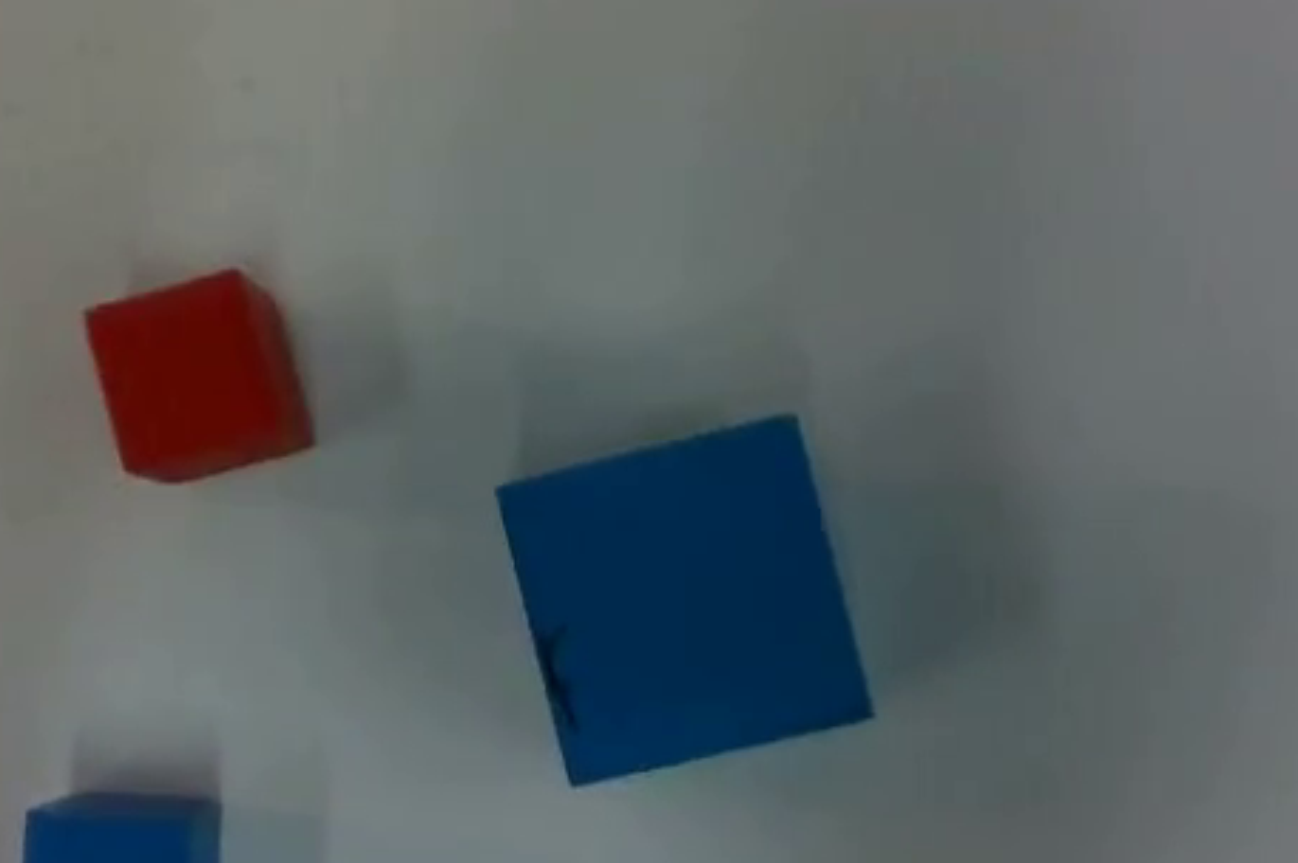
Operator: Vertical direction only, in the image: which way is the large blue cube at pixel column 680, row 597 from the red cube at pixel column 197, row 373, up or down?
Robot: down
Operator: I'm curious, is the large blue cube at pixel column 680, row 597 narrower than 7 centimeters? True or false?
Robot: true
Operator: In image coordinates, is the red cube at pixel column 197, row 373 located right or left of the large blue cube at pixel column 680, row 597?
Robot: left
